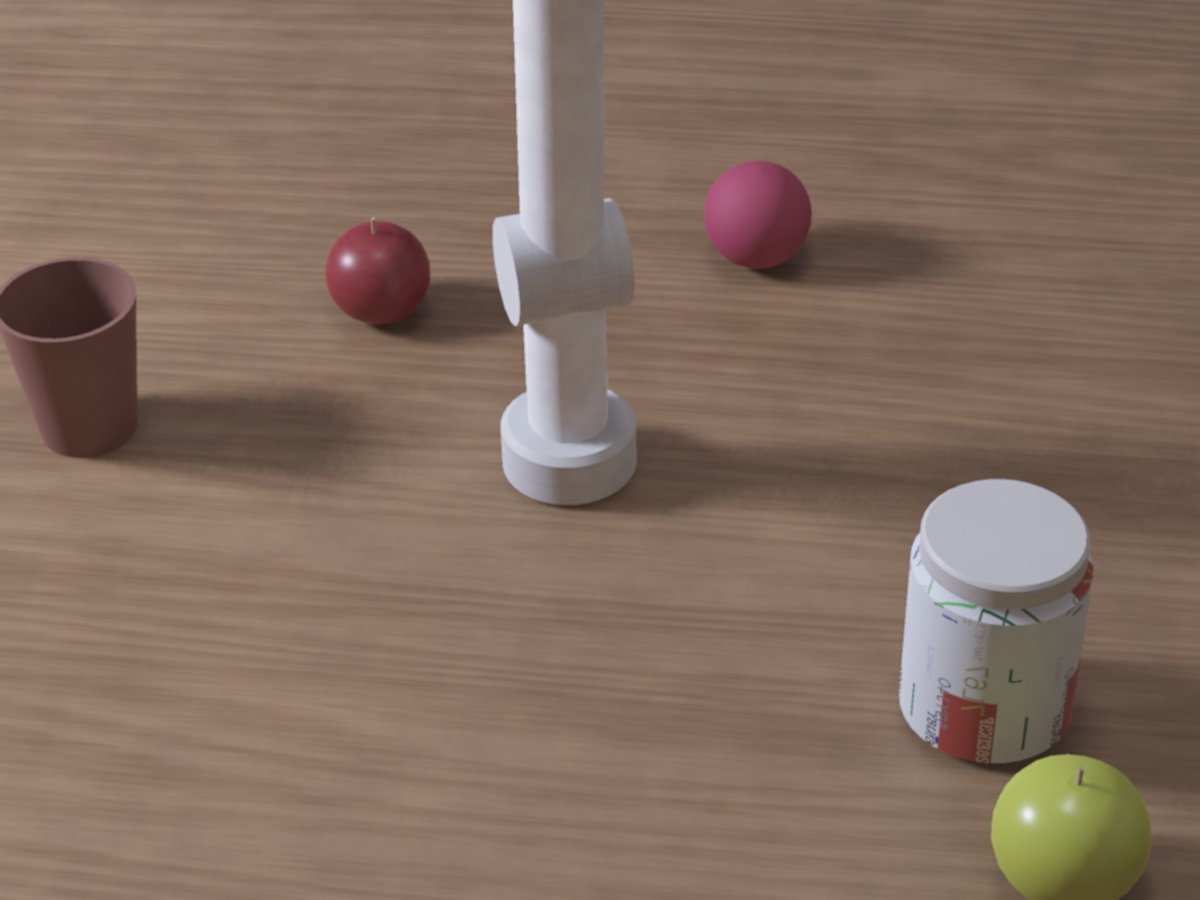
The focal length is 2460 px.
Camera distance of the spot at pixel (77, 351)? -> The estimated depth of the spot at pixel (77, 351) from the camera is 1.35 meters.
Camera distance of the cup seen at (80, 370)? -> The distance from the camera to the cup seen at (80, 370) is 1.36 meters.
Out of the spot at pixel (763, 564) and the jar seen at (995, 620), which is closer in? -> When the spot at pixel (763, 564) and the jar seen at (995, 620) are compared by distance to the camera, the closer is the jar seen at (995, 620).
